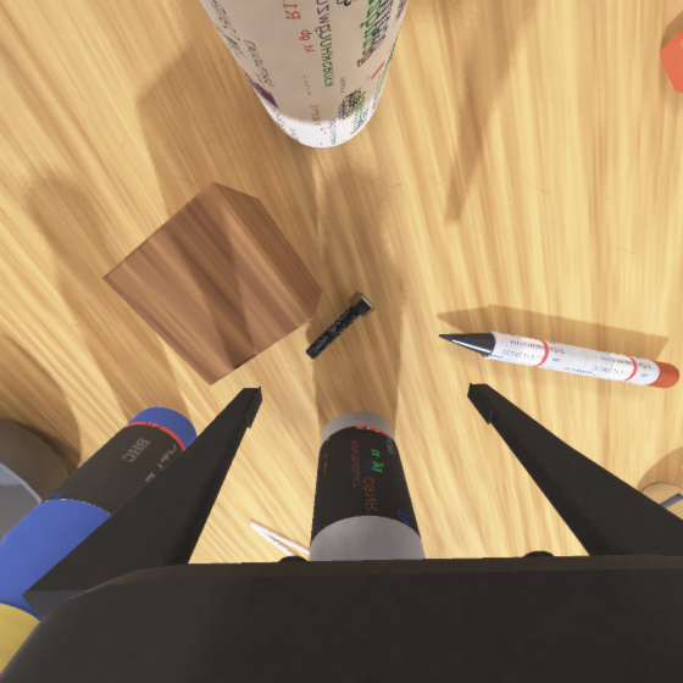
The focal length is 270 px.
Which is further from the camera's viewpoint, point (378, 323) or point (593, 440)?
point (593, 440)

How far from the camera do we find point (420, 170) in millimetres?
128

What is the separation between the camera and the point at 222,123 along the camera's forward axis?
121mm

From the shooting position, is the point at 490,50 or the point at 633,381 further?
the point at 633,381

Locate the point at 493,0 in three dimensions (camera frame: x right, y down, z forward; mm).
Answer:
(60, -134, 106)

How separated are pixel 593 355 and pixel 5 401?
36.5 centimetres

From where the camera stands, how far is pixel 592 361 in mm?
150

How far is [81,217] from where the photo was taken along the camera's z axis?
0.445ft

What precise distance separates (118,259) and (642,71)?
0.843 feet

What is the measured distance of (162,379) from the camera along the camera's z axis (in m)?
0.172

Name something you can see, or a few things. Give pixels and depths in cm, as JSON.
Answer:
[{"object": "bottle", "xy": [362, 494], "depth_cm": 12.4}, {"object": "marker", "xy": [567, 357], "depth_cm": 14.9}, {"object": "cube", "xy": [217, 282], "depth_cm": 9.5}, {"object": "bolt", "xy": [342, 323], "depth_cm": 14.8}]

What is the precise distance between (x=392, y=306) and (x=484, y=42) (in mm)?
115

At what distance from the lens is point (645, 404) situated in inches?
7.05

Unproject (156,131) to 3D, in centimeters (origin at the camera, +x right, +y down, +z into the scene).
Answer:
(-8.4, -9.5, 12.2)

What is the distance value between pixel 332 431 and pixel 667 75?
231 mm

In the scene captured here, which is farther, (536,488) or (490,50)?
(536,488)

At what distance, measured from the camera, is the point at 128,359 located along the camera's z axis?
16.6 centimetres

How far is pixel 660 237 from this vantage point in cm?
13.9
